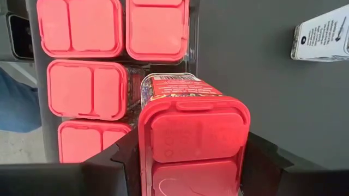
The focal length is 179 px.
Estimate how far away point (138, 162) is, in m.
0.072
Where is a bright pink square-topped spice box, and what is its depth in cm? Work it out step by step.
Location: (192, 142)
Edge pixels: (138, 134), (248, 134)
Apparent span = 248 - 138 = 110 px
True span ≈ 4.6 cm
Depth = focal length * true span / apparent span = 179 * 4.6 / 110 = 7.5 cm
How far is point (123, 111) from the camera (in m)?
0.146
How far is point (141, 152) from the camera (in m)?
0.073
